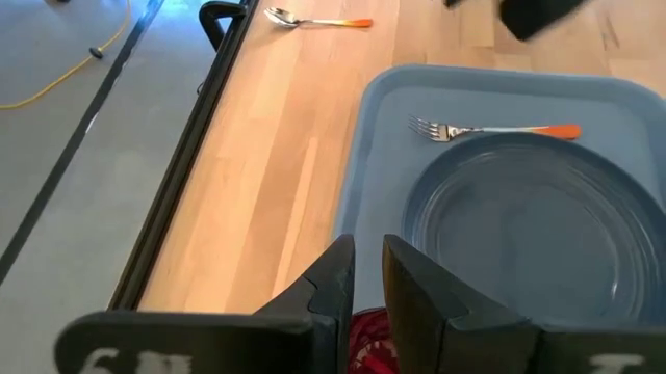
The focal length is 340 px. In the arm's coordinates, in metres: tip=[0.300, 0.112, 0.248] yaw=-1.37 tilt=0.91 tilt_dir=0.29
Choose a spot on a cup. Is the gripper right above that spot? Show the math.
Cup: pixel (358, 348)
Where the gripper would land: (373, 327)
Error right in the image ≈ -0.011 m
Error up in the image ≈ -0.013 m
Image right, in the arm's axes = (cos(yaw), sin(yaw)) = (cos(-1.37), sin(-1.37)) = (0.199, -0.980)
Image up, in the arm's axes = (-sin(yaw), cos(yaw)) = (0.980, 0.199)
Move = error right × image right + error up × image up = -0.011 × (0.199, -0.980) + (-0.013) × (0.980, 0.199) = (-0.015, 0.008) m
Goal = tip + move = (0.300, 0.112) + (-0.015, 0.008) = (0.285, 0.120) m
Distance to move = √((-0.015)² + 0.008²) = 0.017 m
Lined up (within 0.02 m)? 0.017 < 0.02, so yes
